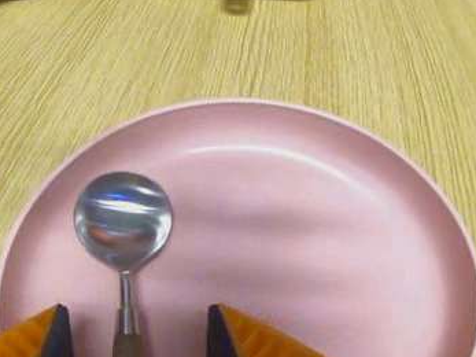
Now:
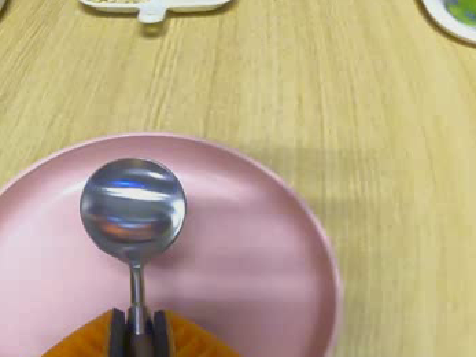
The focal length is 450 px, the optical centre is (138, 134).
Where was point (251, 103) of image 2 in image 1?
[352, 87]
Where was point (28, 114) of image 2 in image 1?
[98, 79]
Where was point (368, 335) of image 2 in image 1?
out of view
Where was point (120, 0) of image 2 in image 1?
out of view
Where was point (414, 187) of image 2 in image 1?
out of view
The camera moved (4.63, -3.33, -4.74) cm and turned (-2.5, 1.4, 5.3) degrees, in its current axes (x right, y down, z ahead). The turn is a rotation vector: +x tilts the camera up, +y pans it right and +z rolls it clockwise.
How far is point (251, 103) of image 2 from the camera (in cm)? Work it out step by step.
In image 1: (352, 87)
Lens distortion: too large to triangulate
Depth ≈ 31.5 cm
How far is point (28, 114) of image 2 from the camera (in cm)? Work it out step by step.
In image 1: (98, 79)
Lens distortion: too large to triangulate
Depth ≈ 33.1 cm
